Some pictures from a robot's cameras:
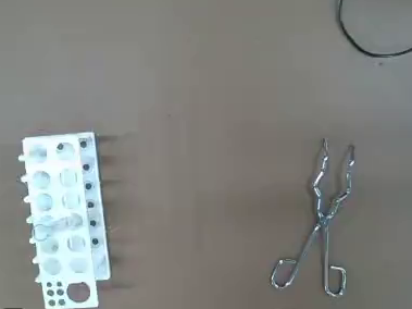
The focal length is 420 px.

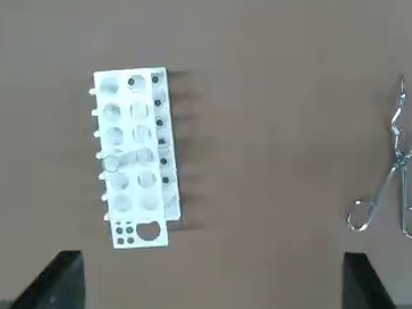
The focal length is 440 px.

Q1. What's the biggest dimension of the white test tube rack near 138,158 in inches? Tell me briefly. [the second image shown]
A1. 8.7 inches or so.

